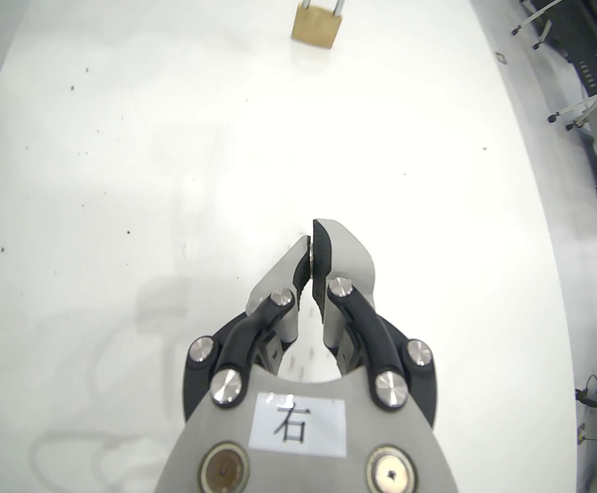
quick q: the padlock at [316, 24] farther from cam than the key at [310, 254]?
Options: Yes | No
Yes

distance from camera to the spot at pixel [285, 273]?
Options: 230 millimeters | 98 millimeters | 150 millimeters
98 millimeters

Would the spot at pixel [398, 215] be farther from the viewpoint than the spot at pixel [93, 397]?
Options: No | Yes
Yes

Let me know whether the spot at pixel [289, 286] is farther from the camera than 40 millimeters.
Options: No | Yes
Yes

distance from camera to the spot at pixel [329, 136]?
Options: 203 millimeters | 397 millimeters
203 millimeters

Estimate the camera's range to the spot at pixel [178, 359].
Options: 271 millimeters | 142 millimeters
142 millimeters

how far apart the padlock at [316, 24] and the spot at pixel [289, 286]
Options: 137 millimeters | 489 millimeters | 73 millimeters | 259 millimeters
259 millimeters

